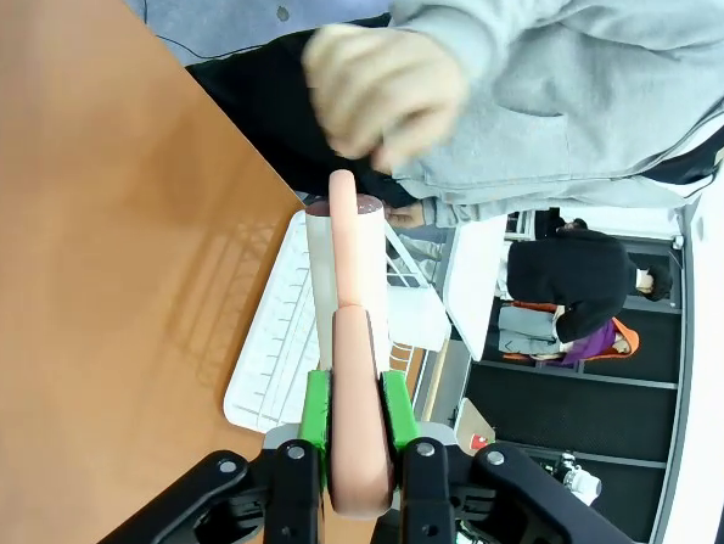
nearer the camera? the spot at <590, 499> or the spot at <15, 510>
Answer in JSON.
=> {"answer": "spot at <15, 510>"}
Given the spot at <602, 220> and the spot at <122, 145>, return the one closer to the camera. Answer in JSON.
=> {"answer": "spot at <122, 145>"}
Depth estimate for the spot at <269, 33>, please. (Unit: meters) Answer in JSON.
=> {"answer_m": 1.69}
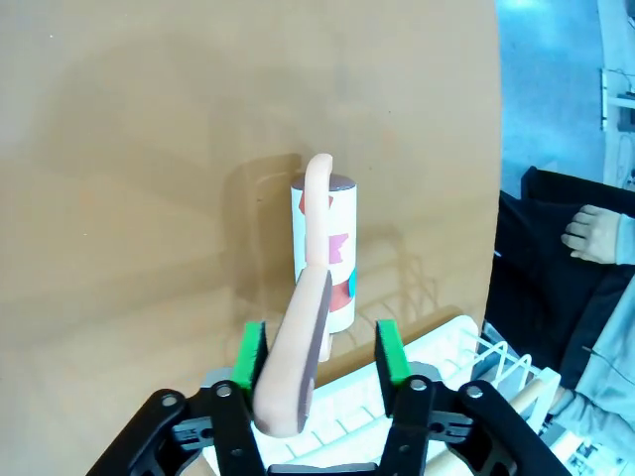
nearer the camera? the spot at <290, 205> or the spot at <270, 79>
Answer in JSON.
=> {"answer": "spot at <270, 79>"}
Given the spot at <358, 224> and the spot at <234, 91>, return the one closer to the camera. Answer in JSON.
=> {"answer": "spot at <234, 91>"}
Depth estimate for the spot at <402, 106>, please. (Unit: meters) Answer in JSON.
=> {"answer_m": 0.26}
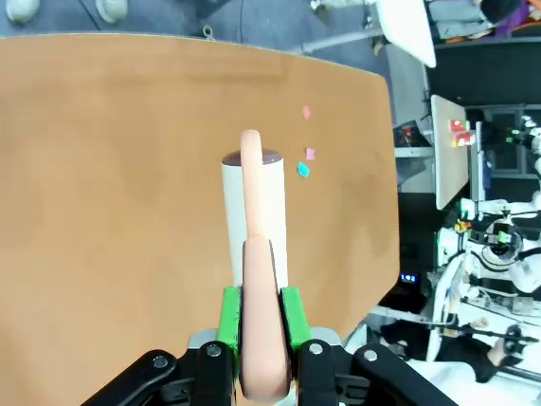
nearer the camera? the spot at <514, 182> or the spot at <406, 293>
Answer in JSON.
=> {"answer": "spot at <406, 293>"}
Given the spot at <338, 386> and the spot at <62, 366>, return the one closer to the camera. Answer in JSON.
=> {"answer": "spot at <338, 386>"}
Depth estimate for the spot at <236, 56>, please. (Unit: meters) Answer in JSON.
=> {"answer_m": 0.46}
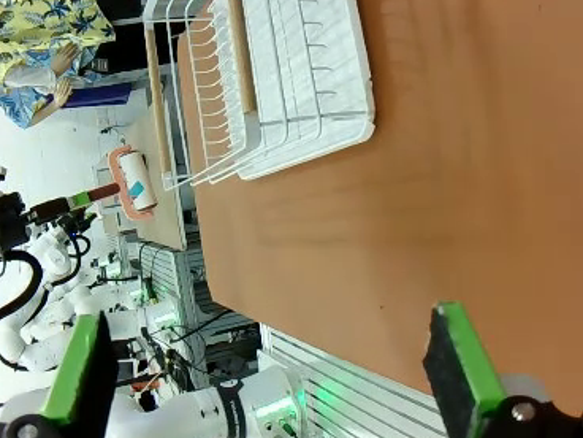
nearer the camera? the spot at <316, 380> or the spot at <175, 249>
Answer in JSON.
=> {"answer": "spot at <316, 380>"}
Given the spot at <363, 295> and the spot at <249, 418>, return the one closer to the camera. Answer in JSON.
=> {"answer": "spot at <363, 295>"}
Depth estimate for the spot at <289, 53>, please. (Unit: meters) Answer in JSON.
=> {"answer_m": 0.71}
